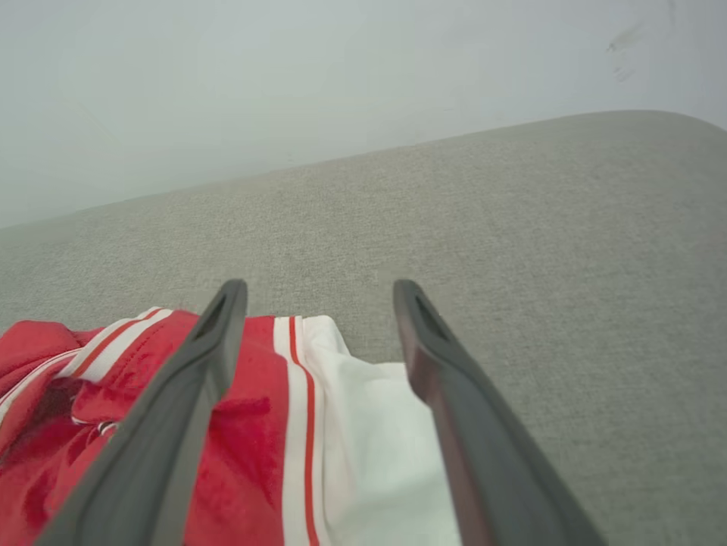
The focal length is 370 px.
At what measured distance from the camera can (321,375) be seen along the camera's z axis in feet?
0.578

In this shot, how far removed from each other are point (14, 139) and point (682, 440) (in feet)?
2.764

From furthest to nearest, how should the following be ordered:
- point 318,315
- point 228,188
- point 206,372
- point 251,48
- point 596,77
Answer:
1. point 596,77
2. point 251,48
3. point 228,188
4. point 318,315
5. point 206,372

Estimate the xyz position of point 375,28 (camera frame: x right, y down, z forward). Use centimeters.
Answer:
(1.5, -31.1, 46.7)

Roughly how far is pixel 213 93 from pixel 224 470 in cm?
51.7

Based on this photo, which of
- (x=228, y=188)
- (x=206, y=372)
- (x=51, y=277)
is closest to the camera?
(x=206, y=372)

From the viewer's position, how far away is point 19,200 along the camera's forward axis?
0.595m

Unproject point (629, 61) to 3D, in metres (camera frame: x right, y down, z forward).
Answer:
(0.347, -0.276, 0.509)

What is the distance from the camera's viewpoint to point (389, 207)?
31.5cm

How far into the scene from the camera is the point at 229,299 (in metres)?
0.093

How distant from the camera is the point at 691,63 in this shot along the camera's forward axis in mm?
511

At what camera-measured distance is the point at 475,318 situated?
224 millimetres

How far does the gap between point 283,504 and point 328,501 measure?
0.065 feet

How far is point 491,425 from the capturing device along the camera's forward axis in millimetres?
69

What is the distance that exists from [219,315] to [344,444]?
0.098 meters

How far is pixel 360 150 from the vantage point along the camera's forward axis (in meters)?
0.571

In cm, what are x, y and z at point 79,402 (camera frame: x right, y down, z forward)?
(-13.9, 6.4, 16.4)

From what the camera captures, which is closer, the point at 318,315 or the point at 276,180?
the point at 318,315

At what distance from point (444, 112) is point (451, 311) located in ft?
1.335

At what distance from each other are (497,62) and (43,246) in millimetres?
604

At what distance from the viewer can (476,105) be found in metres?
0.538

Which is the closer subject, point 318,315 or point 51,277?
point 318,315
